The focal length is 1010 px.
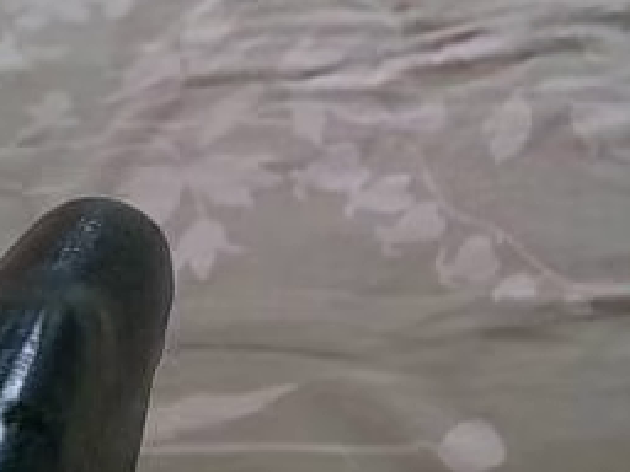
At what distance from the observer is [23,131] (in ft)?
1.52

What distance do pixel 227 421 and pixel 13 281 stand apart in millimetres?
279

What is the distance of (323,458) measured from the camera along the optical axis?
33.8 cm

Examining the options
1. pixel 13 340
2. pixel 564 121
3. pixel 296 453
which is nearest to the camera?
pixel 13 340

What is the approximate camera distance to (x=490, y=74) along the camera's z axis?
43.3cm

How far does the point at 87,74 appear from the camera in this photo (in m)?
0.48

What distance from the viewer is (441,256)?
378 millimetres

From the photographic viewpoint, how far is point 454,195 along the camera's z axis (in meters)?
0.40

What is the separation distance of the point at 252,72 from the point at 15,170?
11.6cm

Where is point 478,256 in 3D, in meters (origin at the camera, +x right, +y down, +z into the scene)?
(0.061, 0.008, 0.375)

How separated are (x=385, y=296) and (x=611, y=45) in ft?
0.52

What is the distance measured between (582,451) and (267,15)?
26.6cm

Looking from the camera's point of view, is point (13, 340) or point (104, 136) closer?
point (13, 340)

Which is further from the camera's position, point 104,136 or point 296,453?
point 104,136

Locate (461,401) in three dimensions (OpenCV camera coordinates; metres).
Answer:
(0.050, 0.057, 0.340)

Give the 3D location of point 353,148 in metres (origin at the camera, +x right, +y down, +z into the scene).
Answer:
(0.015, -0.037, 0.421)

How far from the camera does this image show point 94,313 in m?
0.08

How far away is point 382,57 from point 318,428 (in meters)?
0.19

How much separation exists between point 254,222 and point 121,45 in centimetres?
14.3

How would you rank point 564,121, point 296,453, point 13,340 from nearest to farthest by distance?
point 13,340
point 296,453
point 564,121

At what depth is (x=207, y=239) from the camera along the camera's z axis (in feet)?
1.33

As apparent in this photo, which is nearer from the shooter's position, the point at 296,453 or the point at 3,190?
the point at 296,453

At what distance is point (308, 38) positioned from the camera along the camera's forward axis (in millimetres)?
470
